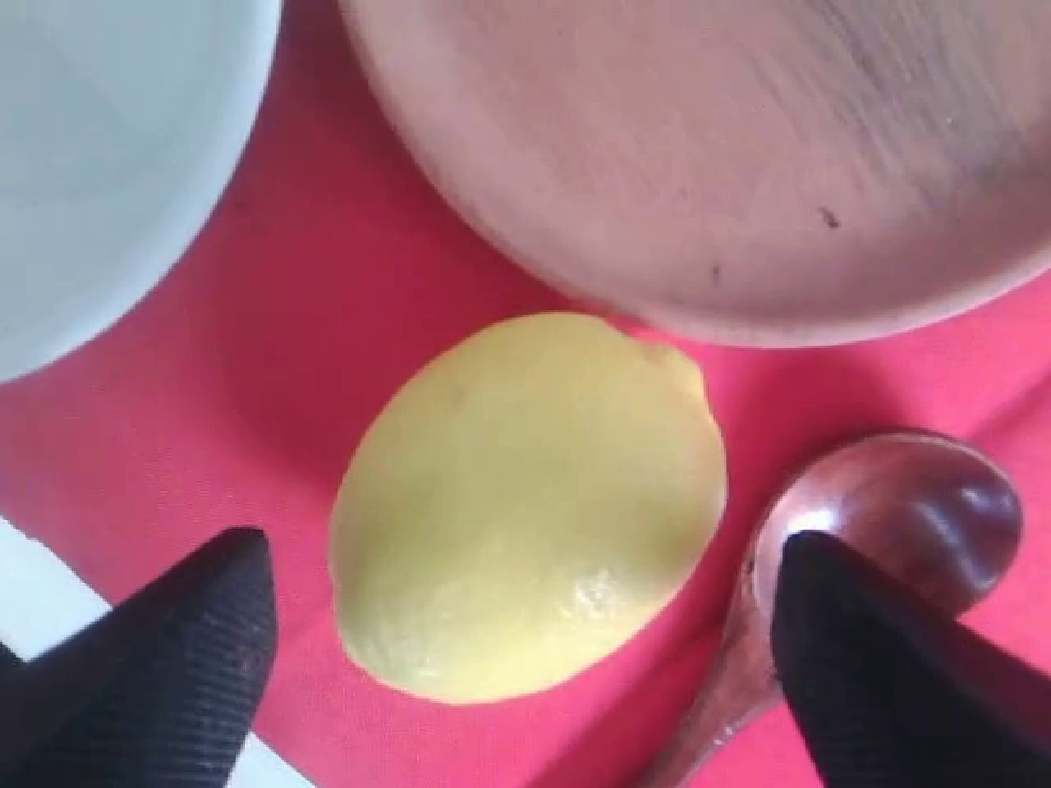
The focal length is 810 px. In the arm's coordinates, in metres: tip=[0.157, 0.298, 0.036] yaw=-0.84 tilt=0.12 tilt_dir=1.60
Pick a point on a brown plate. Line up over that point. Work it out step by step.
Brown plate: pixel (706, 150)
Going straight down, the gripper lands at: (532, 588)
Gap right in the image: about 0.026 m
Gap up in the image: about 0.062 m
Image right, in the arm's axes = (cos(yaw), sin(yaw)) = (cos(-0.84), sin(-0.84)) = (0.667, -0.745)
Image up, in the arm's axes = (-sin(yaw), cos(yaw)) = (0.745, 0.667)
Move = gap right * image right + gap up * image up = 0.026 * (0.667, -0.745) + 0.062 * (0.745, 0.667) = (0.064, 0.022) m
Target = tip + move = (0.157, 0.298) + (0.064, 0.022) = (0.221, 0.320) m
Length of the move = sqrt(0.064^2 + 0.022^2) = 0.068 m
Lined up before the move (within 0.02 m)? 0.068 >= 0.02, so no
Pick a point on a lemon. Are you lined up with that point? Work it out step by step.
Lemon: pixel (527, 501)
Going straight down, the gripper lands at: (532, 588)
Gap right in the image: about -0.001 m
Gap up in the image: about 0.014 m
Image right, in the arm's axes = (cos(yaw), sin(yaw)) = (cos(-0.84), sin(-0.84)) = (0.667, -0.745)
Image up, in the arm's axes = (-sin(yaw), cos(yaw)) = (0.745, 0.667)
Move = gap right * image right + gap up * image up = -0.001 * (0.667, -0.745) + 0.014 * (0.745, 0.667) = (0.010, 0.010) m
Target = tip + move = (0.157, 0.298) + (0.010, 0.010) = (0.167, 0.308) m
Length of the move = sqrt(0.010^2 + 0.010^2) = 0.014 m
Lined up (within 0.02 m)? 0.014 < 0.02, so yes
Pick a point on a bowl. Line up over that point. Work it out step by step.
Bowl: pixel (97, 163)
Going straight down, the gripper lands at: (532, 588)
Gap right in the image: about -0.083 m
Gap up in the image: about 0.057 m
Image right, in the arm's axes = (cos(yaw), sin(yaw)) = (cos(-0.84), sin(-0.84)) = (0.667, -0.745)
Image up, in the arm's axes = (-sin(yaw), cos(yaw)) = (0.745, 0.667)
Move = gap right * image right + gap up * image up = -0.083 * (0.667, -0.745) + 0.057 * (0.745, 0.667) = (-0.013, 0.100) m
Target = tip + move = (0.157, 0.298) + (-0.013, 0.100) = (0.144, 0.398) m
Length of the move = sqrt((-0.013)^2 + 0.100^2) = 0.101 m
Lined up before the move (within 0.02 m)? 0.101 >= 0.02, so no
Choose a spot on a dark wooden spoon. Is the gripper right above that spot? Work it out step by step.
Dark wooden spoon: pixel (885, 526)
Going straight down, the gripper lands at: (532, 588)
Gap right in the image: about 0.062 m
Gap up in the image: about -0.002 m
Image right, in the arm's axes = (cos(yaw), sin(yaw)) = (cos(-0.84), sin(-0.84)) = (0.667, -0.745)
Image up, in the arm's axes = (-sin(yaw), cos(yaw)) = (0.745, 0.667)
Move = gap right * image right + gap up * image up = 0.062 * (0.667, -0.745) + (-0.002) * (0.745, 0.667) = (0.040, -0.048) m
Target = tip + move = (0.157, 0.298) + (0.040, -0.048) = (0.197, 0.250) m
Length of the move = sqrt(0.040^2 + (-0.048)^2) = 0.062 m
Lined up (within 0.02 m)? 0.062 >= 0.02, so no
